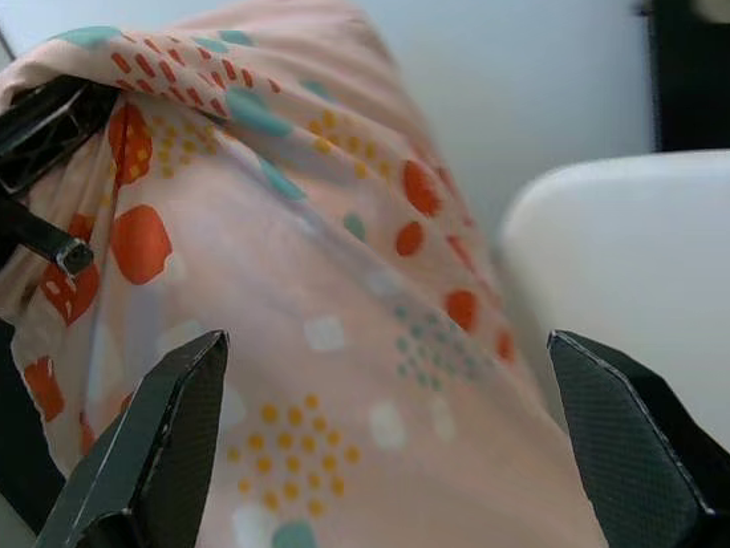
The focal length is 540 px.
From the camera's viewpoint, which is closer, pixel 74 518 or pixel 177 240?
pixel 74 518

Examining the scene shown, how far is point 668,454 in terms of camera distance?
0.245ft

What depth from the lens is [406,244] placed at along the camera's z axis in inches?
12.08

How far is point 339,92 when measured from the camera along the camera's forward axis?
0.326 m

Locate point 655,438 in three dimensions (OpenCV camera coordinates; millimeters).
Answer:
(41, 24, 78)

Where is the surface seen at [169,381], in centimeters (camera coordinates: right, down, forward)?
(-3.2, 1.7, 8.6)

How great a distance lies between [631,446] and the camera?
8.4cm

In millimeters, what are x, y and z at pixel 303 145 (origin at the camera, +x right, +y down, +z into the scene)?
(-33, -68, 280)

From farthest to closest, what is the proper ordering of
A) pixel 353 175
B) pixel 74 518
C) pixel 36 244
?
pixel 353 175
pixel 36 244
pixel 74 518

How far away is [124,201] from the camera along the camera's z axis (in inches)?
9.69

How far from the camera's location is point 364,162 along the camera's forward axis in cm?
30.8

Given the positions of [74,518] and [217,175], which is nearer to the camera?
[74,518]

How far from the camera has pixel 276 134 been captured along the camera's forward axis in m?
0.274

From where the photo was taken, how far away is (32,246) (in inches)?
8.03

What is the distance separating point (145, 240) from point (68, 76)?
7.7cm

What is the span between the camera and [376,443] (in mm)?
258

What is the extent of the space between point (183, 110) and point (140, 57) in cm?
3.3

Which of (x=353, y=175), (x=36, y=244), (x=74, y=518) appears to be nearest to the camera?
(x=74, y=518)

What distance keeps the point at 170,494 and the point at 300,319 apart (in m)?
0.184

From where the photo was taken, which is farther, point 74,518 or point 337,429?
point 337,429

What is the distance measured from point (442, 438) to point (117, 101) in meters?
0.229

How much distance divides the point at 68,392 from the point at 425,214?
0.215 m

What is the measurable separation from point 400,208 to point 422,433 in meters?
0.123
